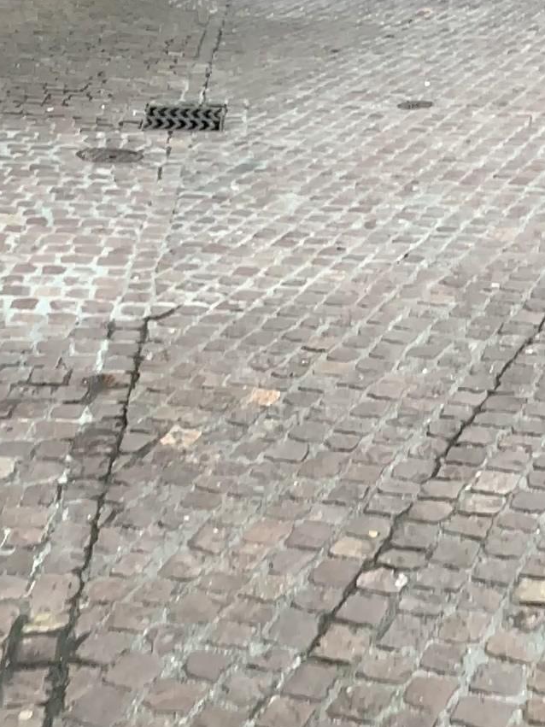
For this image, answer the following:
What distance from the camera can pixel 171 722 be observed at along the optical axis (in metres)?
2.42

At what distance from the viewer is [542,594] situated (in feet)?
8.76

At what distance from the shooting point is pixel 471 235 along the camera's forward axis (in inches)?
187

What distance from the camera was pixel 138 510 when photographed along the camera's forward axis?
3.13 m

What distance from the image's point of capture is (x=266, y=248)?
476cm

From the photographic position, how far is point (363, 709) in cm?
240

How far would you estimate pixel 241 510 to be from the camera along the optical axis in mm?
3100

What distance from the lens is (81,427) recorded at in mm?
3547

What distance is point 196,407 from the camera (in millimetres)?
3629
